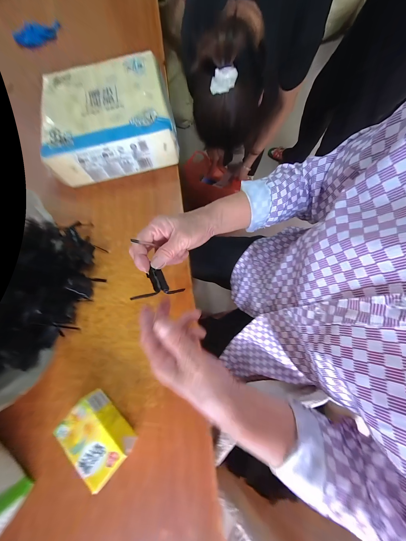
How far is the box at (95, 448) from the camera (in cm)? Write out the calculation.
Edge pixels: (72, 407), (119, 467)
Physical size ≈ 12.4 cm
Size in the image = √((119 - 72)² + (467 - 407)²) = 76 px
Focal length ≈ 180 px
Distance from the camera = focal length × physical size / size in the image = 180 × 12.4 / 76 = 29.4 cm
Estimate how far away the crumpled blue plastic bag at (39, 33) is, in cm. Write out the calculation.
Edge pixels: (12, 34), (58, 32)
Physical size ≈ 16.2 cm
Size in the image = √((58 - 12)² + (34 - 32)²) = 46 px
Distance from the camera = focal length × physical size / size in the image = 180 × 16.2 / 46 = 63.4 cm
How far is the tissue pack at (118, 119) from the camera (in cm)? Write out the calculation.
Edge pixels: (40, 150), (174, 119)
Physical size ≈ 34.1 cm
Size in the image = √((174 - 40)² + (150 - 119)²) = 138 px
Distance from the camera = focal length × physical size / size in the image = 180 × 34.1 / 138 = 44.5 cm
